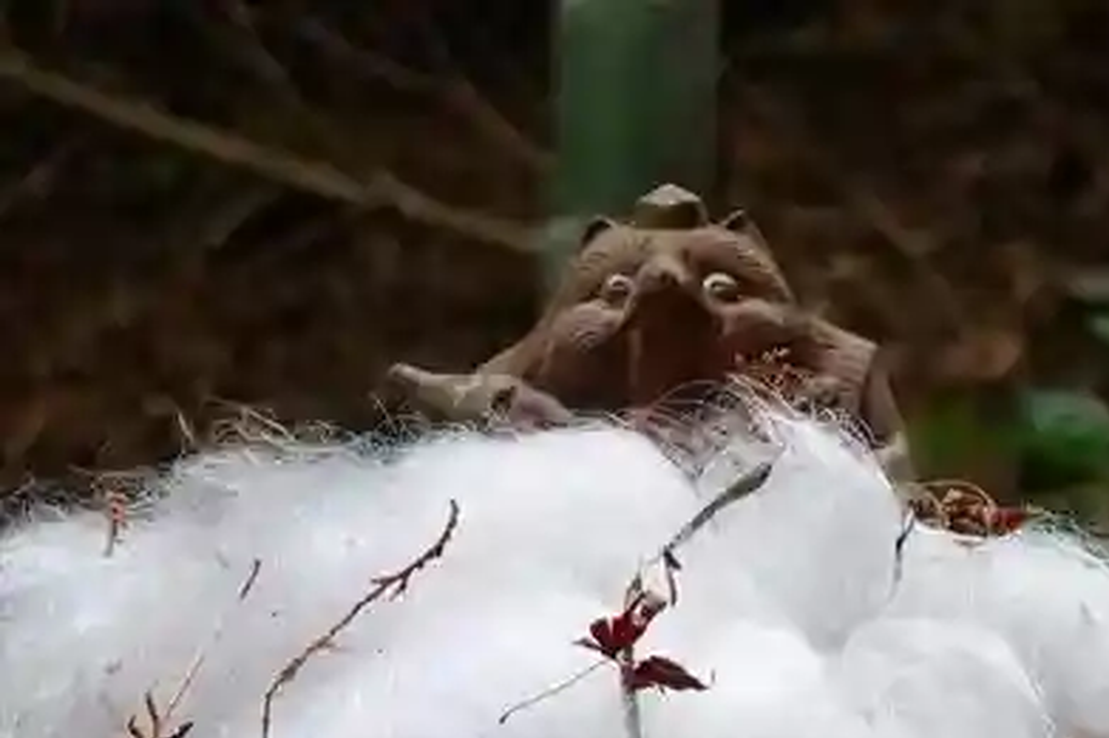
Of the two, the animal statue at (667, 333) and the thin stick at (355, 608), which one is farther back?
animal statue
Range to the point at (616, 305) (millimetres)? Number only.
1172
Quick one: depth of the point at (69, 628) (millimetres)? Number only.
1014
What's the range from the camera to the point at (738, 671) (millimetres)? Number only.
977
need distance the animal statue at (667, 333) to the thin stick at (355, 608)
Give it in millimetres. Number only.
212
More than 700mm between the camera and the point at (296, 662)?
yes
